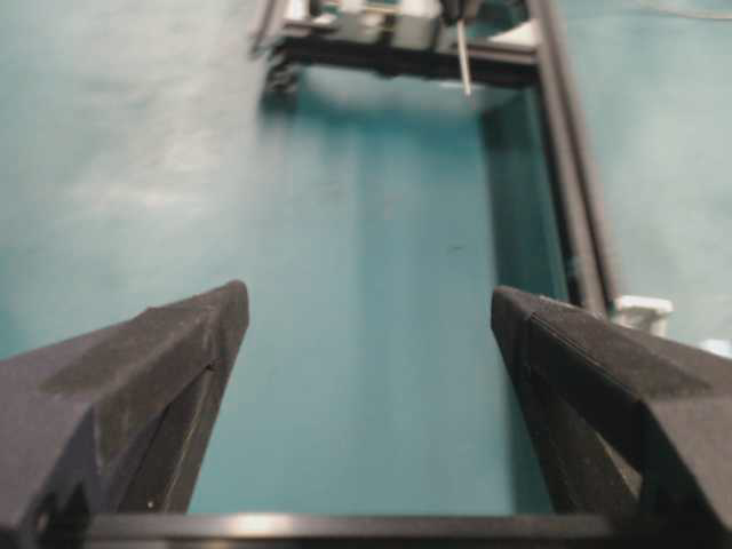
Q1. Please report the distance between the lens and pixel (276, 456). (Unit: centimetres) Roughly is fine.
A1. 29 centimetres.

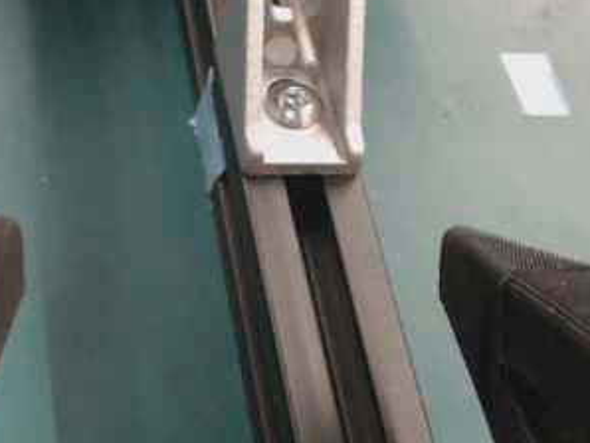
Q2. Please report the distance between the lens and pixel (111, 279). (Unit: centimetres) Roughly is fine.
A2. 22 centimetres.

